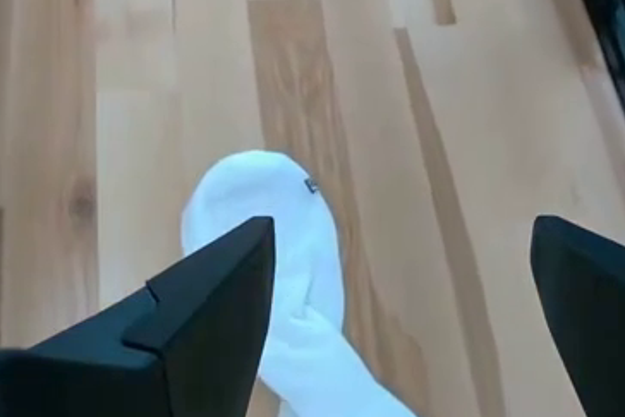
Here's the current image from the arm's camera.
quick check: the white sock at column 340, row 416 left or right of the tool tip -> Left
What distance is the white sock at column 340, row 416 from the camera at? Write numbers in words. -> Twenty-six centimetres
